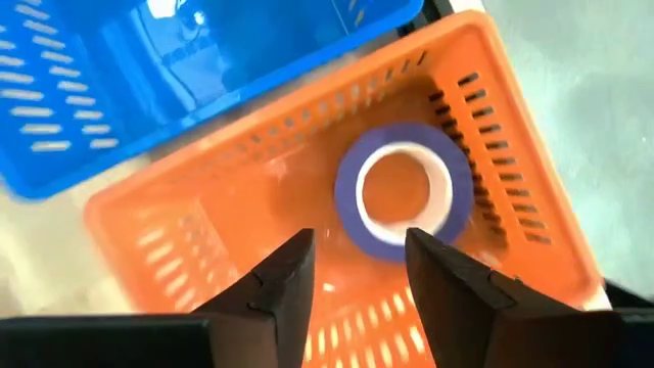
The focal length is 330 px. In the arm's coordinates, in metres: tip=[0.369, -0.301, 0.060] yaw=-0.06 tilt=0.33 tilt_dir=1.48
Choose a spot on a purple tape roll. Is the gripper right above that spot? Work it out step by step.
Purple tape roll: at (403, 192)
Going straight down, the gripper lands at: (356, 226)
Error right in the image ≈ 0.025 m
Error up in the image ≈ 0.014 m
Image right, in the arm's axes = (cos(yaw), sin(yaw)) = (cos(-0.06), sin(-0.06)) = (0.998, -0.060)
Image up, in the arm's axes = (-sin(yaw), cos(yaw)) = (0.060, 0.998)
Move = error right × image right + error up × image up = 0.025 × (0.998, -0.060) + 0.014 × (0.060, 0.998) = (0.026, 0.012) m
New position = tip + move = (0.369, -0.301) + (0.026, 0.012) = (0.395, -0.289) m
Distance to move = √(0.026² + 0.012²) = 0.029 m
Lined up (within 0.02 m)? 0.029 ≥ 0.02, so no
